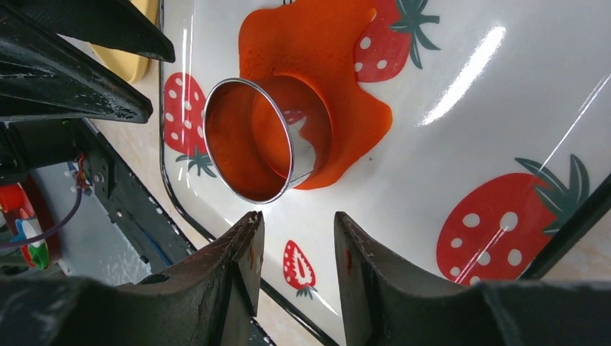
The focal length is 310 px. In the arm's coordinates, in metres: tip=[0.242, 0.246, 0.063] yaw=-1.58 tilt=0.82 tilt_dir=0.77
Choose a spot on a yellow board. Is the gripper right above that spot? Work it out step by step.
Yellow board: pixel (126, 64)
Spot straight below the gripper: (345, 190)
Gap right in the image ≈ -0.237 m
Gap up in the image ≈ 0.072 m
Image right, in the arm's axes = (cos(yaw), sin(yaw)) = (cos(-1.58), sin(-1.58)) = (-0.009, -1.000)
Image up, in the arm's axes = (-sin(yaw), cos(yaw)) = (1.000, -0.009)
Move = gap right × image right + gap up × image up = -0.237 × (-0.009, -1.000) + 0.072 × (1.000, -0.009) = (0.074, 0.236) m
Target = tip + move = (0.242, 0.246) + (0.074, 0.236) = (0.316, 0.482) m
Length of the move = √(0.074² + 0.236²) = 0.247 m
Lined up (within 0.02 m)? 0.247 ≥ 0.02, so no
